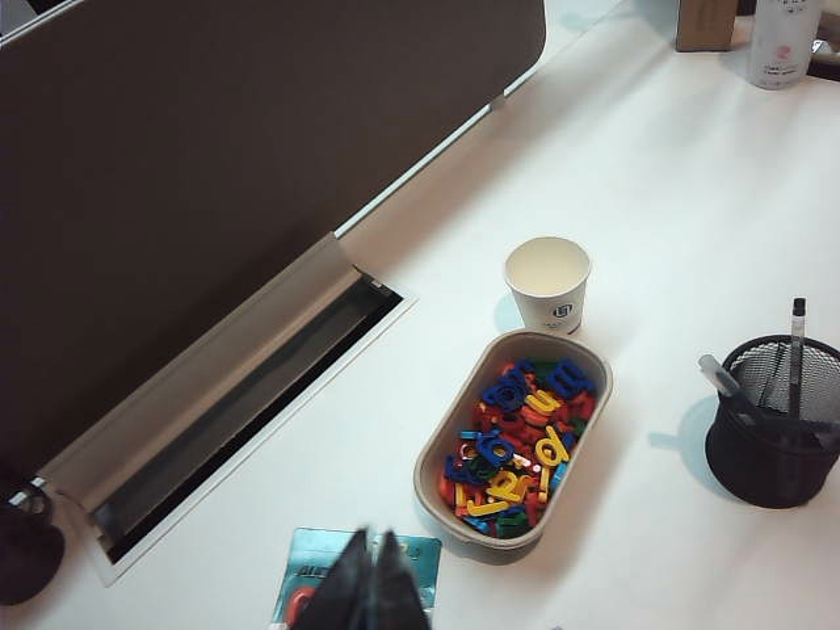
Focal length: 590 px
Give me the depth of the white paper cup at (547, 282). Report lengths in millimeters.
534mm
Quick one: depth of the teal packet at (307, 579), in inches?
19in
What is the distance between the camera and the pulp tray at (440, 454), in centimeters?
49cm
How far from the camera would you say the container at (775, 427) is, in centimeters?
39cm
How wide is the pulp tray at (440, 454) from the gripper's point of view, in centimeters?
11cm
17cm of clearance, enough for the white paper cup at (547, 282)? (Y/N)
Y
